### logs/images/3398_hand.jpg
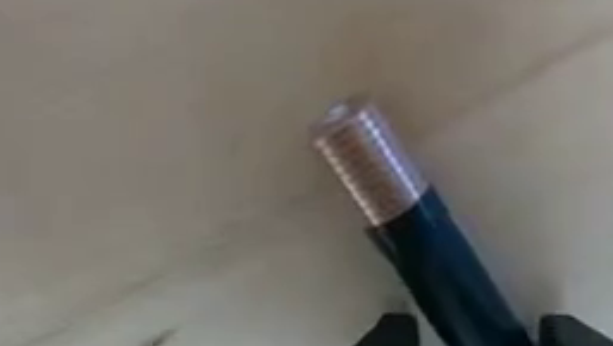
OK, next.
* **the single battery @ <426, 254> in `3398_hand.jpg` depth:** 4 inches
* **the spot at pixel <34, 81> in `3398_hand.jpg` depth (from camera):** 4 inches
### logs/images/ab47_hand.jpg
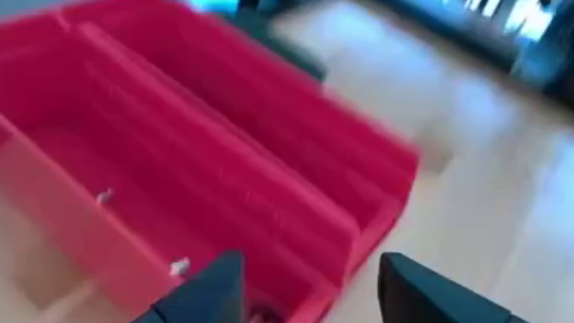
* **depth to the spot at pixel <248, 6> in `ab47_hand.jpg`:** 26 inches
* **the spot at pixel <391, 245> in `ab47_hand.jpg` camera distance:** 16 inches
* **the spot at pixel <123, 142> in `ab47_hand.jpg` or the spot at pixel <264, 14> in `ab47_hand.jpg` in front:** the spot at pixel <123, 142> in `ab47_hand.jpg`
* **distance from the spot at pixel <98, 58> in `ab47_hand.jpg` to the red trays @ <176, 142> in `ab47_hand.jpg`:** 4 inches
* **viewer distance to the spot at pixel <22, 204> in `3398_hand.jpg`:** 4 inches
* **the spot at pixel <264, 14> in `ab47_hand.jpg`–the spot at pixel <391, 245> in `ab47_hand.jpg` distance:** 15 inches
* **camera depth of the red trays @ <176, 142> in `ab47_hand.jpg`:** 13 inches
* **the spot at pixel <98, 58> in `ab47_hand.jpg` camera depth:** 14 inches
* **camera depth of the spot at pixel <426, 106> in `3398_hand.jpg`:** 4 inches
